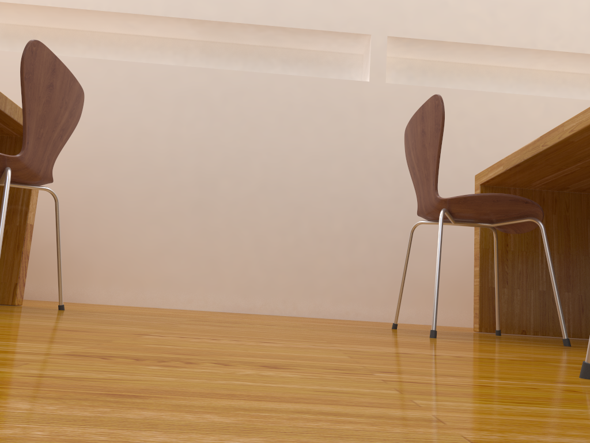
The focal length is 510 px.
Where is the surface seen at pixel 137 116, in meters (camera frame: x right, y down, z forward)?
(-0.78, -0.52, 2.53)

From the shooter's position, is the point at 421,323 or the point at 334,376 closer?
the point at 334,376

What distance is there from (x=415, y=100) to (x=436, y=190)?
1.25 metres

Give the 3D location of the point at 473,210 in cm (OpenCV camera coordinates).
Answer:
(51, -3, 147)

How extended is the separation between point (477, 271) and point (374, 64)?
1.26 metres

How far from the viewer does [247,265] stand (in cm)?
245

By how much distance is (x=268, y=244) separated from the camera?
2.47 metres

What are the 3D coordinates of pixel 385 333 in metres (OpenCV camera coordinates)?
(0.25, 0.31, 1.43)

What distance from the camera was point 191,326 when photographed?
115 cm

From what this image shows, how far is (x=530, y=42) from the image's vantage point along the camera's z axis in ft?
8.89

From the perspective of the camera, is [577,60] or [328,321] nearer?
[328,321]

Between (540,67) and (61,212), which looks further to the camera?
(540,67)

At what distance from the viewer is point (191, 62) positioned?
2.82 metres

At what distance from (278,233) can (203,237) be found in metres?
0.36

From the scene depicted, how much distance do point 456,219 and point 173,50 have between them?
194 centimetres

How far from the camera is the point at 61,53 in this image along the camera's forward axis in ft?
9.14

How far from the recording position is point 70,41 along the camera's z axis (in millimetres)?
2799

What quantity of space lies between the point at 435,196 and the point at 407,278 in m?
1.04

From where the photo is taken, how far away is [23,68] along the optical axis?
4.14 ft

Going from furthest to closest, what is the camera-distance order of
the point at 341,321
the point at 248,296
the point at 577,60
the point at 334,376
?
the point at 577,60 > the point at 248,296 > the point at 341,321 > the point at 334,376

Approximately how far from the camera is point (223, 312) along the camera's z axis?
7.56 feet

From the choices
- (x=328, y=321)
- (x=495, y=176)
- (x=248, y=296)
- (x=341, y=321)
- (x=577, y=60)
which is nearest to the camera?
(x=495, y=176)

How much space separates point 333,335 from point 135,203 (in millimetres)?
1593
